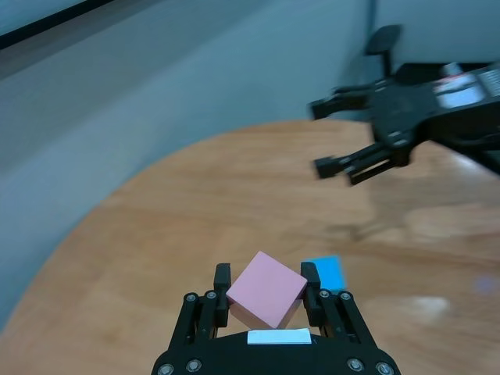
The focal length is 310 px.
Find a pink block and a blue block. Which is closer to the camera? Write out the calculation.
Pink block: pixel (264, 294), depth ~ 15.2 cm
Blue block: pixel (329, 267), depth ~ 24.5 cm
Comparison: 15.2 < 24.5
Closer to the camera: pink block
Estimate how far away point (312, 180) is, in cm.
40.7
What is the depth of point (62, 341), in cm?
32.7
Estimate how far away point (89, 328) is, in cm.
33.0
